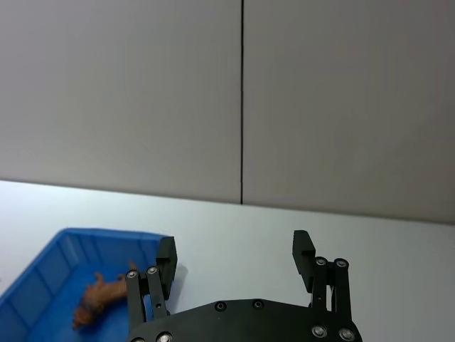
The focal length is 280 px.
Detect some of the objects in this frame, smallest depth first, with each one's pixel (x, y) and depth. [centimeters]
- brown toy animal: [97, 296]; 36.1 cm
- blue plastic bin: [40, 306]; 36.8 cm

